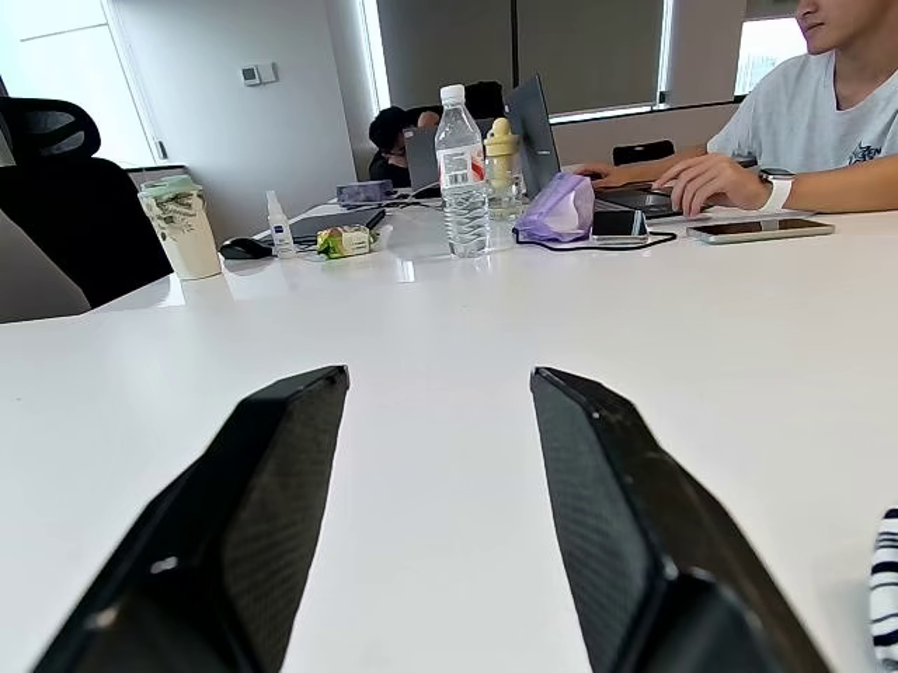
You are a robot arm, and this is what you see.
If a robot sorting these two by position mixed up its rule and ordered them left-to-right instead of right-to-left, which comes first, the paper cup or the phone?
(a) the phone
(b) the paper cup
(b)
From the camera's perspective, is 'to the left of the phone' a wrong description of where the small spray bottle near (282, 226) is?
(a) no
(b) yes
(a)
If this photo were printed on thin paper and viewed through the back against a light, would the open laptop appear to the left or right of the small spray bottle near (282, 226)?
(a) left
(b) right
(a)
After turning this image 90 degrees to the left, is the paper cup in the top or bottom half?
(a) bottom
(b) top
(a)
